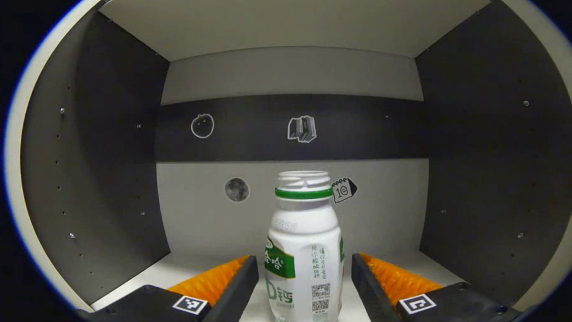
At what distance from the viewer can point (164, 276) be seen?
0.243m

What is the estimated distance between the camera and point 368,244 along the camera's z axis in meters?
0.305

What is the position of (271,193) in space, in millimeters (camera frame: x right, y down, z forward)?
(-24, 57, 309)

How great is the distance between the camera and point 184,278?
254 mm

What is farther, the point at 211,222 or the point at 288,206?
the point at 211,222

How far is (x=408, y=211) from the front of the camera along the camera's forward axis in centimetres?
30.0

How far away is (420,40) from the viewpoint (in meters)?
0.233

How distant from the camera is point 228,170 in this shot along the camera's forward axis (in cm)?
31.1

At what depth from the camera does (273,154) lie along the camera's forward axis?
309mm

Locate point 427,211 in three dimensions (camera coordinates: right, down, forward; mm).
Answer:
(256, 105, 293)

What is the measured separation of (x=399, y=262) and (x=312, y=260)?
280 millimetres

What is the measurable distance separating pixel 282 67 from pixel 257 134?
13.5cm

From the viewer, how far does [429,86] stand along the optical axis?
0.888 feet

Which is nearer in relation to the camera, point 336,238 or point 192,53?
point 336,238

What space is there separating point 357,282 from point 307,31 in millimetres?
377

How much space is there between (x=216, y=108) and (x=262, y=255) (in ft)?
0.956

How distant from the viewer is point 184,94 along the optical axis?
0.312 m

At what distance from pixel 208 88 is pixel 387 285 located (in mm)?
373

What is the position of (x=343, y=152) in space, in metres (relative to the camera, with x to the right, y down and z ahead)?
(0.090, -0.015, 0.305)

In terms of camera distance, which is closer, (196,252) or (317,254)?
(317,254)

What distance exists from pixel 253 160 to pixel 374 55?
0.306 m
